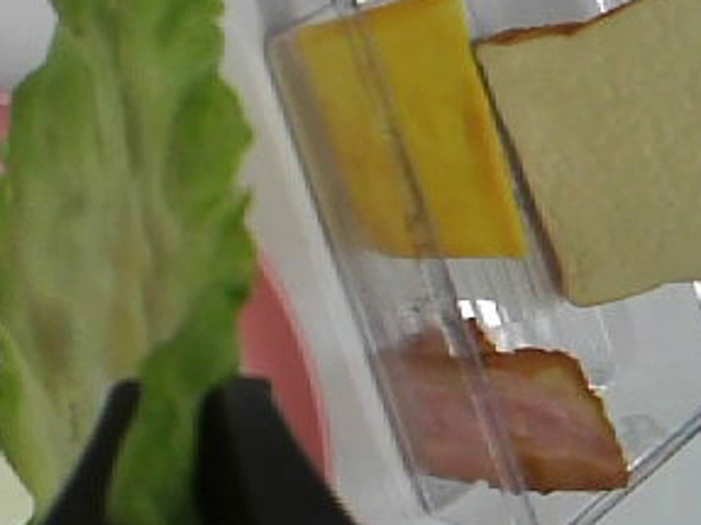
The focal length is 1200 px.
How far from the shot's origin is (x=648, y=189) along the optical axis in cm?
44.8

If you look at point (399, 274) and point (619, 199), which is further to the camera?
point (619, 199)

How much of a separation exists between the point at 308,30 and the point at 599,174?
0.130 metres

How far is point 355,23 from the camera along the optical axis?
1.199 ft

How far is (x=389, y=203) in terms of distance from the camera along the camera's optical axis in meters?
0.385

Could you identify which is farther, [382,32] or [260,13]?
[260,13]

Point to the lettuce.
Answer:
(113, 240)

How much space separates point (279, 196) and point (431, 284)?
59mm

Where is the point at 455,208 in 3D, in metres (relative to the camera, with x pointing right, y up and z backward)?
(0.031, 0.016, -0.365)

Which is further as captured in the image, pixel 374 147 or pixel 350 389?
pixel 350 389

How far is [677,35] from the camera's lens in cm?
42.4

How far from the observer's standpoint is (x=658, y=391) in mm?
490

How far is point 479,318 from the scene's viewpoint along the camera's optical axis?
462 mm

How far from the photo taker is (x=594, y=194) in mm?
461

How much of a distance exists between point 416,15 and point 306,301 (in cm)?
10.7

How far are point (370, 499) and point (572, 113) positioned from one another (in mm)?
158

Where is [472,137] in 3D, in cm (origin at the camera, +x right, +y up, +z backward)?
(3.4, 3.6, -34.9)

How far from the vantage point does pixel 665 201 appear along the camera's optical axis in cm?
44.6
